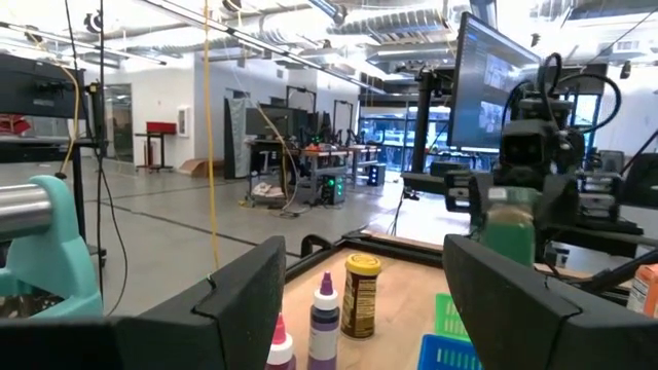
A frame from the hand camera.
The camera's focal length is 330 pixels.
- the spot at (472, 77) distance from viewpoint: 4 feet.
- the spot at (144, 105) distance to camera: 20 feet.
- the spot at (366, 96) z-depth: 19 feet.
